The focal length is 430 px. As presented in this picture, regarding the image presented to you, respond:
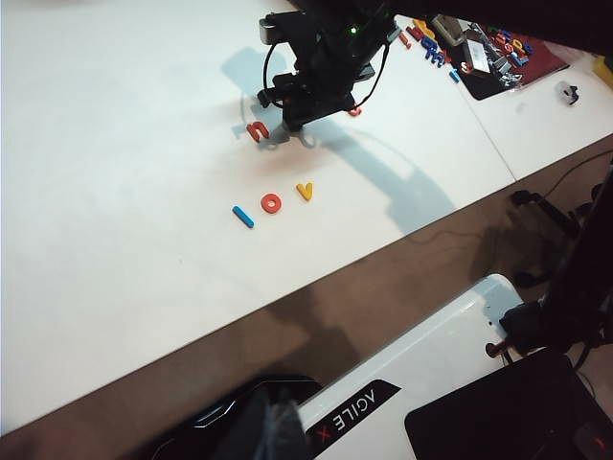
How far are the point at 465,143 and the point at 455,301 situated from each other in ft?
0.912

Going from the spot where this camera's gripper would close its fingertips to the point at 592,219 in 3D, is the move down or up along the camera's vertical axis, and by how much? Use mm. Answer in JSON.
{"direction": "up", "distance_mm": 49}

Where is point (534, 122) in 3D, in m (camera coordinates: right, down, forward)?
(0.421, -0.208, 0.836)

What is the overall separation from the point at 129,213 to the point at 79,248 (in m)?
0.062

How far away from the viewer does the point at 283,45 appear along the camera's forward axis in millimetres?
651

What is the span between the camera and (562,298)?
51.5 centimetres

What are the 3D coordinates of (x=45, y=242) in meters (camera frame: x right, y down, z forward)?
(-0.264, 0.012, 0.429)

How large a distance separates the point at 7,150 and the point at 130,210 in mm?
132

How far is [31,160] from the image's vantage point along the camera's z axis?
17.76 inches

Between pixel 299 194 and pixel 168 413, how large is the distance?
0.852 m

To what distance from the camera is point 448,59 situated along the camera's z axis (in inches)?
31.40

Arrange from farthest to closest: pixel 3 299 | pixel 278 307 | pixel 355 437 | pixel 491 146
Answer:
pixel 278 307 → pixel 491 146 → pixel 355 437 → pixel 3 299

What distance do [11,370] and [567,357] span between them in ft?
2.239

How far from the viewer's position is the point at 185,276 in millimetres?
470

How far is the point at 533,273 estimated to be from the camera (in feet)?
6.083

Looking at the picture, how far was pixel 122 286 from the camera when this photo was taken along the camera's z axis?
0.442m

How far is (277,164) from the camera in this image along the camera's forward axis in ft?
1.868

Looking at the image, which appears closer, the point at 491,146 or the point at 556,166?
the point at 491,146

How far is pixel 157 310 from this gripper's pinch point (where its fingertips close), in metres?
0.385

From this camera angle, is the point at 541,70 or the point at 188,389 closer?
the point at 541,70

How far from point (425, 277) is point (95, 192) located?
1.343 m

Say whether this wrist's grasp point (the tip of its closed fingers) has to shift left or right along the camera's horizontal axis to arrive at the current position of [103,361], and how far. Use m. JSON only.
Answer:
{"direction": "left", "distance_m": 0.189}

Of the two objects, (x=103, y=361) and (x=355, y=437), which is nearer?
(x=103, y=361)

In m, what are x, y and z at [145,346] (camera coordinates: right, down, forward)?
(-0.167, 0.113, 0.429)

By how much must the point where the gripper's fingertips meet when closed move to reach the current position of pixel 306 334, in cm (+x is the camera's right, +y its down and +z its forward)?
(-1.8, 28.6, 126.3)

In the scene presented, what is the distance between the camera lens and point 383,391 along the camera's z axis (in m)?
0.518

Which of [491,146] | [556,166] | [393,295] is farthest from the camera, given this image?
[556,166]
